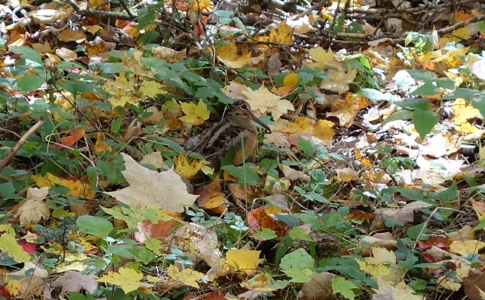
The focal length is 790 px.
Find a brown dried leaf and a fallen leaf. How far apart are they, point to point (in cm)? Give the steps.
Brown dried leaf: pixel (76, 282), depth ≈ 149.4 cm
Fallen leaf: pixel (153, 187), depth ≈ 154.1 cm
Gap across the image ≈ 22.4 cm
Depth gap = 154.1 - 149.4 = 4.7 cm
Total distance = √(gap across the image² + depth gap²) = √(22.4² + 4.7²) = 22.9 cm
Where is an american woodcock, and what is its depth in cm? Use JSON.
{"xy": [230, 135], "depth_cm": 193.2}
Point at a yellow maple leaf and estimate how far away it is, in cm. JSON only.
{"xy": [69, 184], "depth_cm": 179.5}
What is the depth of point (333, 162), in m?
1.967
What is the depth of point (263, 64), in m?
2.436
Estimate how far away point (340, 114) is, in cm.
218.3
